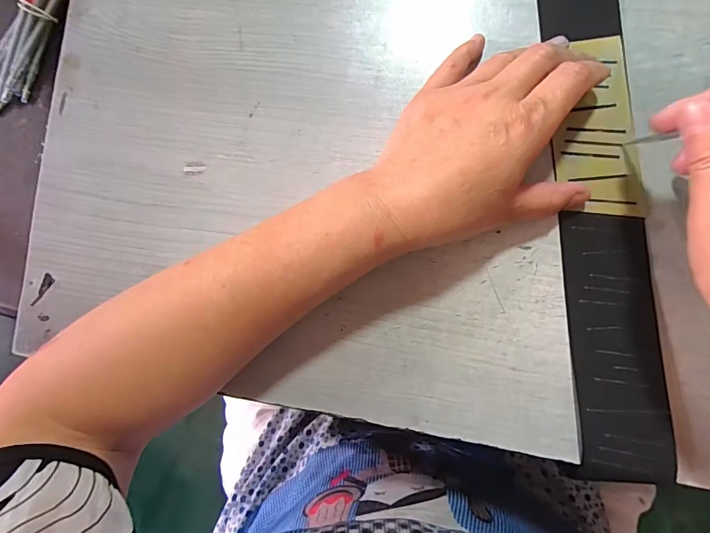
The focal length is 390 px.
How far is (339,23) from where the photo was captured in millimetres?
264

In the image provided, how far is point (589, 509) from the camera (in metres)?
0.418

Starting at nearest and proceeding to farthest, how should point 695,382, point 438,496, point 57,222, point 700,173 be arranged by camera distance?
point 700,173
point 695,382
point 57,222
point 438,496

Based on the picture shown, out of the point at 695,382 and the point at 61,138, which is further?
the point at 61,138

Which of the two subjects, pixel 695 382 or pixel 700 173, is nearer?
pixel 700 173

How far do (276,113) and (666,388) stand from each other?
0.985ft

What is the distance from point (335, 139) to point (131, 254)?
0.170 m

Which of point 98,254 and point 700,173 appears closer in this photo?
point 700,173

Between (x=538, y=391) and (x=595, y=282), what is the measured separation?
0.251 feet

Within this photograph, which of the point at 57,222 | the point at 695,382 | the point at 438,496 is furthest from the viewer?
the point at 438,496

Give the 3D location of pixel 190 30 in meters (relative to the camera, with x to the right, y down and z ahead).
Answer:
(-0.121, -0.174, 0.272)

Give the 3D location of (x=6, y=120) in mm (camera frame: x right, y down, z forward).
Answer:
(-271, -114, 288)

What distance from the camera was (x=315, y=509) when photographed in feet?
1.105

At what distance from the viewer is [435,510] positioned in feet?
1.025

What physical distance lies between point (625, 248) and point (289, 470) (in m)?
0.360

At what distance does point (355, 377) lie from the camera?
26.6 cm

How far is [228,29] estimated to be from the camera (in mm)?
270

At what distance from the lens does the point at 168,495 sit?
1013 mm

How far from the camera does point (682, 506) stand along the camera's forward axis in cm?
97.8

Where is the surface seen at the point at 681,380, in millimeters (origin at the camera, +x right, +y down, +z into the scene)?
(195, 67, 250)

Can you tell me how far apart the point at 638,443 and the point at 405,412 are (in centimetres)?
13.4

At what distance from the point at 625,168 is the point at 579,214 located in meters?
0.040

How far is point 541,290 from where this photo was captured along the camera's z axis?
25.7cm
